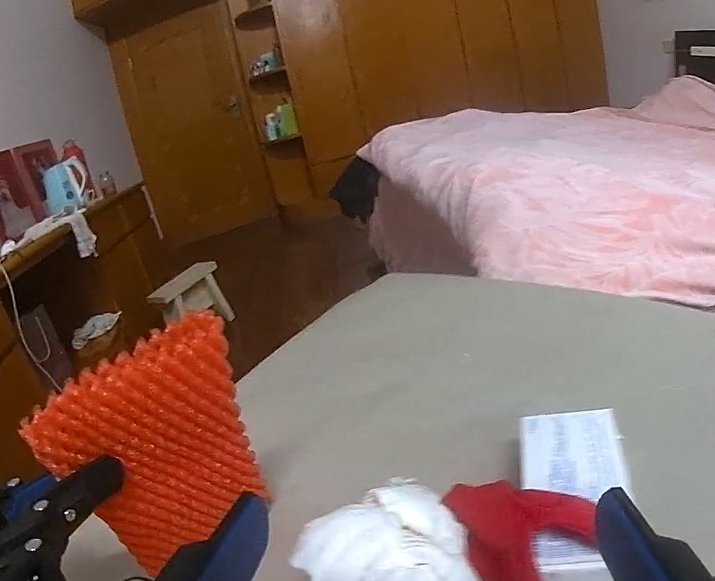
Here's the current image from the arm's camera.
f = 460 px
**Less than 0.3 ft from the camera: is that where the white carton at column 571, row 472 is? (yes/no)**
No

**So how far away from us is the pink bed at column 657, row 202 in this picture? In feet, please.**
2

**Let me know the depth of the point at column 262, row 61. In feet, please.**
9

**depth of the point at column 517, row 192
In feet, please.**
2

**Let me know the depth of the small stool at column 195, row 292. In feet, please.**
6

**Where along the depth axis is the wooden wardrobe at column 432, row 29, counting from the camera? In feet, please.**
9

